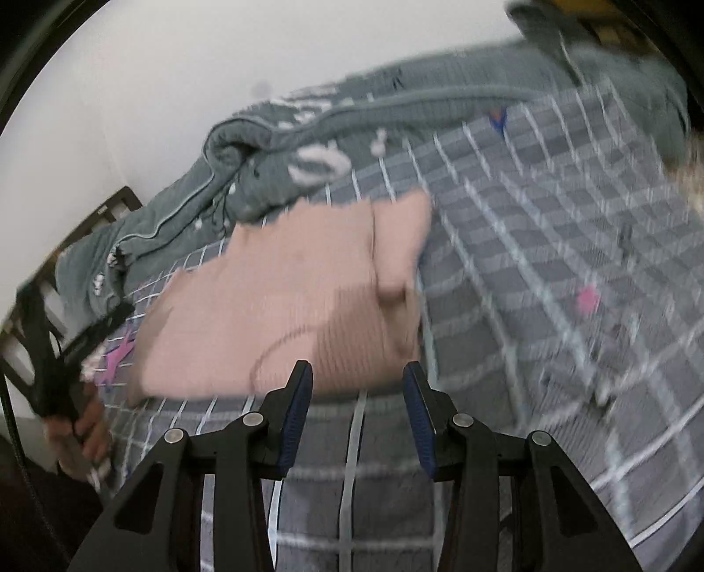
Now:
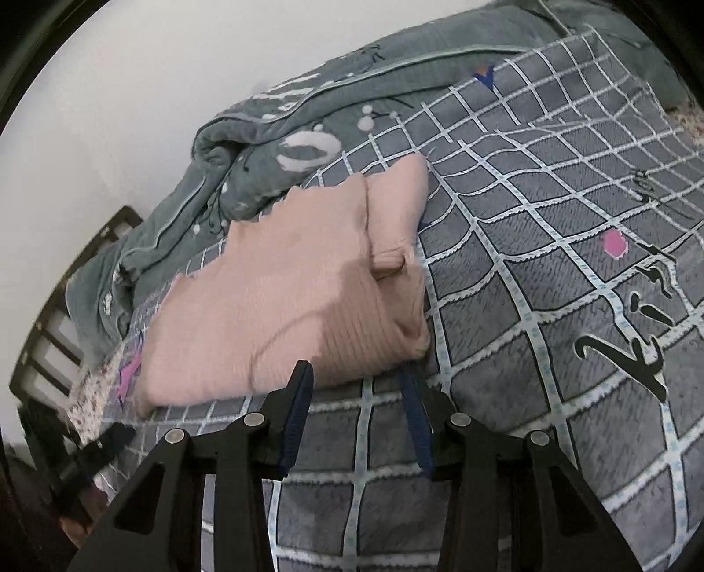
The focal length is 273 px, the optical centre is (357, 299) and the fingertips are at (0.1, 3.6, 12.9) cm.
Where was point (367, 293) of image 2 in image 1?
[369, 314]
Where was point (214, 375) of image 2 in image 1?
[213, 373]
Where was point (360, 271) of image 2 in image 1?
[364, 293]
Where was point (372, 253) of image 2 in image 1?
[377, 278]
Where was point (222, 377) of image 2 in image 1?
[222, 376]
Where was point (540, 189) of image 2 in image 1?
[532, 235]
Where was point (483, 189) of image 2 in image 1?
[481, 232]
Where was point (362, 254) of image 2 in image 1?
[368, 278]
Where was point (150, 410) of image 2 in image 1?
[142, 400]
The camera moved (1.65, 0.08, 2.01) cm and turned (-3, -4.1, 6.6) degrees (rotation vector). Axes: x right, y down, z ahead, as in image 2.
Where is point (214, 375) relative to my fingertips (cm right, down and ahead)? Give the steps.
Same point in image 1: (213, 373)
Lens distortion: too large to triangulate
Estimated depth ≈ 16.0 cm
Right of the camera ≈ -9.6 cm
Down from the camera ≈ 5.1 cm
Offset = (right, down, depth) - fingertips = (-9.6, 5.1, 16.0) - (0.1, 3.6, 12.9) = (-9.7, 1.5, 3.1) cm
Between the fingers? no
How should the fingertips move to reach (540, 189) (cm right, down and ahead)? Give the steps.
Same point in image 1: (532, 235)
Lens distortion: too large to triangulate
Estimated depth ≈ 13.9 cm
Right of the camera ≈ 12.1 cm
Down from the camera ≈ -7.3 cm
Offset = (right, down, depth) - fingertips = (12.1, -7.3, 13.9) - (0.1, 3.6, 12.9) = (12.0, -10.9, 1.0) cm
Between the fingers? no
